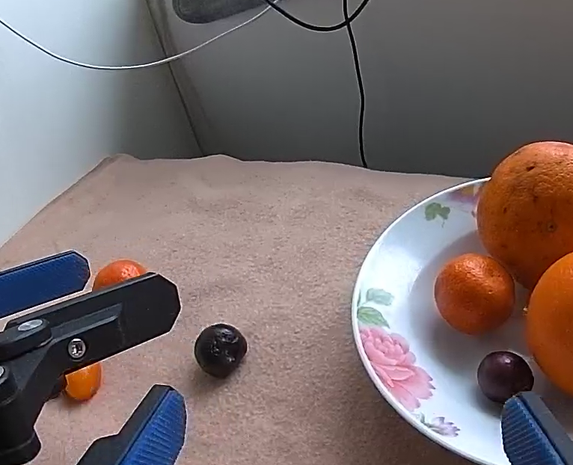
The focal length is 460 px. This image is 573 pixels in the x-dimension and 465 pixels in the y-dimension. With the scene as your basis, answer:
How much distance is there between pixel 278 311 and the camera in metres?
0.25

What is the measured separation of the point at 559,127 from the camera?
1.197 feet

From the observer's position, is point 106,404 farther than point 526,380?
Yes

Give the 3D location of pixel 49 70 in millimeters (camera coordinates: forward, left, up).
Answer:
(430, 258, 177)

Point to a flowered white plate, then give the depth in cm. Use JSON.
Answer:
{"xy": [390, 352], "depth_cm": 18.0}

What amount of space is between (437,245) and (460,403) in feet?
0.31

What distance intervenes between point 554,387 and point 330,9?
39.0 centimetres

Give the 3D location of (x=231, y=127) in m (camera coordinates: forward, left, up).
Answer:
(0.586, 0.073, 0.136)

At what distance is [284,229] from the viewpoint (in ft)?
1.01

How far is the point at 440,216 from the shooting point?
23.9 cm

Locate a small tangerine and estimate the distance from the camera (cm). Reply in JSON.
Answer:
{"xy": [473, 291], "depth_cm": 18.4}

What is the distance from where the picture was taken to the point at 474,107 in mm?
402

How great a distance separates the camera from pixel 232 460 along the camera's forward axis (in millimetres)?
188

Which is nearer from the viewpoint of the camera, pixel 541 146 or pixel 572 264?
pixel 572 264

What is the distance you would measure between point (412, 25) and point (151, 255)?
0.989 ft

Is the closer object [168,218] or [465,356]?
[465,356]

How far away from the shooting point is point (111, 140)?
0.52 m

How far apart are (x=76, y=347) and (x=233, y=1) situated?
17.97 inches

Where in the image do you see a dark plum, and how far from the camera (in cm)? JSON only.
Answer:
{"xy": [503, 377], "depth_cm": 15.9}

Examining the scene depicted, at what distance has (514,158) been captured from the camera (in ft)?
0.64
